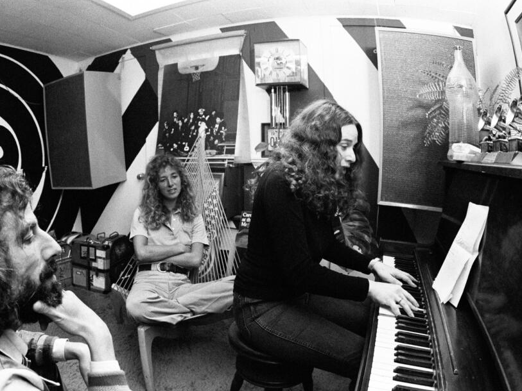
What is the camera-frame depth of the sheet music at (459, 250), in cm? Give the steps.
Edges: (481, 205), (441, 303)
Actual span parallel to the image plane ≈ 37.0 cm
Span in pixels = √((481 − 441)² + (303 − 205)²) = 106 px
Focal length ≈ 470 px
Depth = focal length × actual span ÷ span in pixels = 470 × 37.0 ÷ 106 = 164.1 cm
